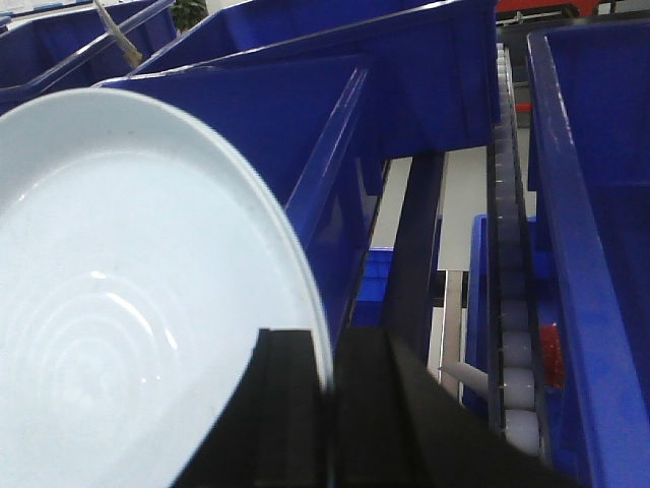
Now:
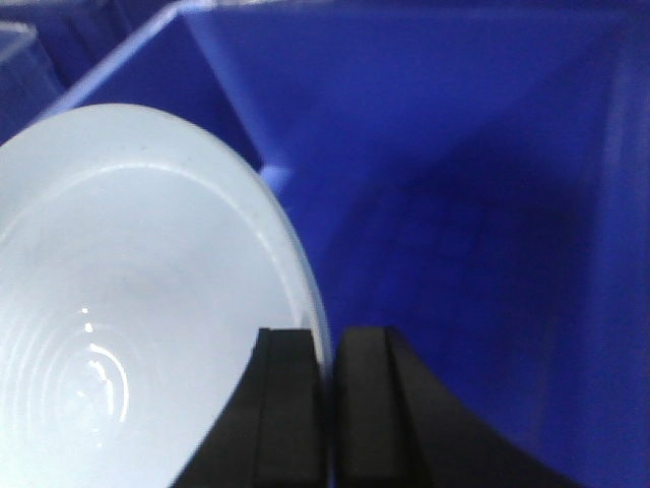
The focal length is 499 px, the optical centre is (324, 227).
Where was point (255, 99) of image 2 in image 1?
hidden
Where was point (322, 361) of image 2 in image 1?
on the gripper
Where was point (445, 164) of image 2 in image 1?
[290, 164]
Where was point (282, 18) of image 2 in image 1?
[169, 77]
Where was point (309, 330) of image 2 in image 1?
on the gripper
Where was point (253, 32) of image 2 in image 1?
[150, 89]
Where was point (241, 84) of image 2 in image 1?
hidden
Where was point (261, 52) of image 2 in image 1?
hidden
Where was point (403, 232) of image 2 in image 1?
hidden
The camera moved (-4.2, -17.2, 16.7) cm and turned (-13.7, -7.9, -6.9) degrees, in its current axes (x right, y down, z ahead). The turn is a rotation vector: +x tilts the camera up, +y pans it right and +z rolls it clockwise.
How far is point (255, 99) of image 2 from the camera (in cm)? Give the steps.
In image 1: hidden, so can't triangulate
Depth ≈ 46.4 cm
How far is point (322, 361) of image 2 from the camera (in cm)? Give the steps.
In image 1: it moves with the camera, so can't triangulate
Depth ≈ 10.7 cm
